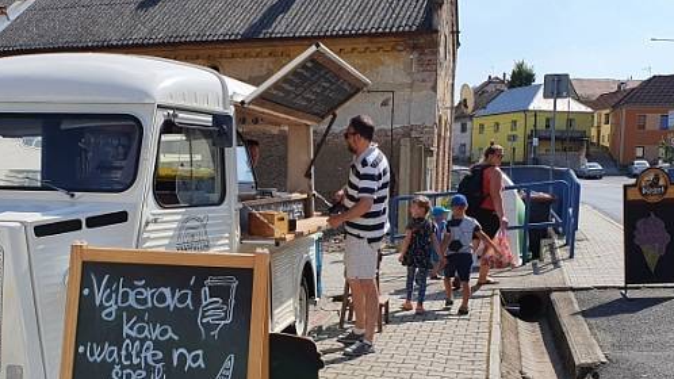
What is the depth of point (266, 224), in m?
6.645
